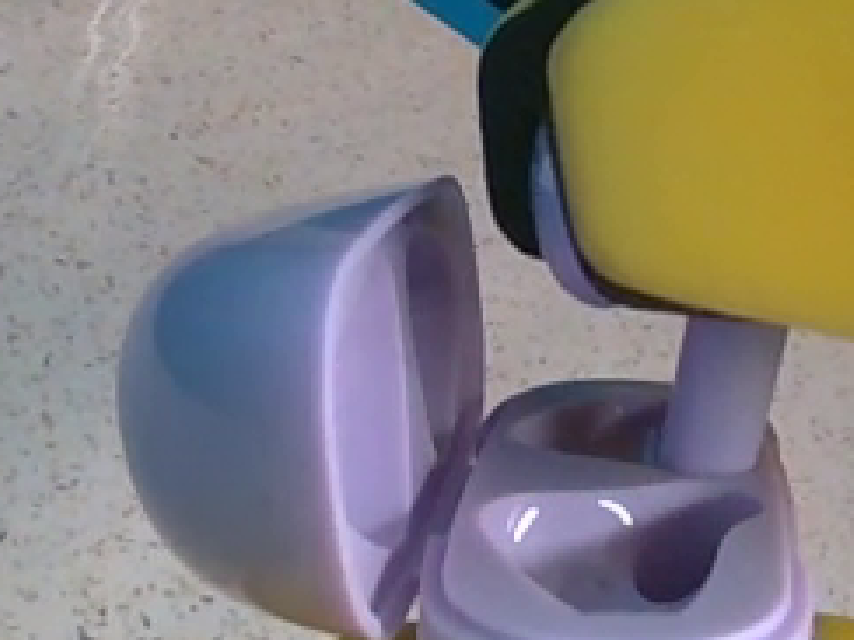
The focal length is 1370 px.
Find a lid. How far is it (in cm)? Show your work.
Pixel: (299, 382)
Edges: (301, 215), (301, 620)
Apparent span = 620 - 215 = 405 px
Real span ≈ 2.2 cm
Depth = focal length × real span / apparent span = 1370 × 2.2 / 405 = 7.4 cm
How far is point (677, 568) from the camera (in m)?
0.077
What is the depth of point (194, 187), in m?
0.499
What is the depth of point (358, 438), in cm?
7.2
